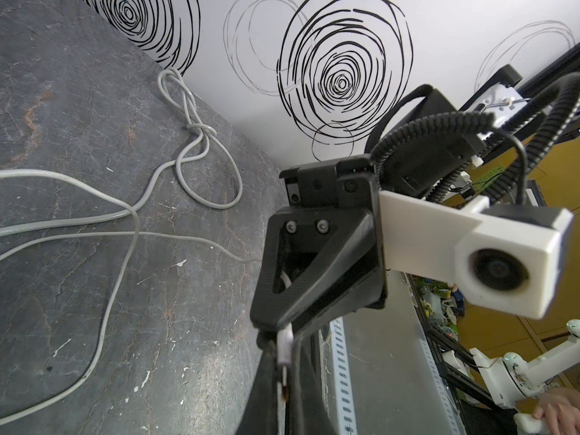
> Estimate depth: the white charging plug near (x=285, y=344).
9.3 cm
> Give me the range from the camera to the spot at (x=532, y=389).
67.0 cm
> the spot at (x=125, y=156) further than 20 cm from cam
yes
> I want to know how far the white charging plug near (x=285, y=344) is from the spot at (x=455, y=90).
75.0 cm
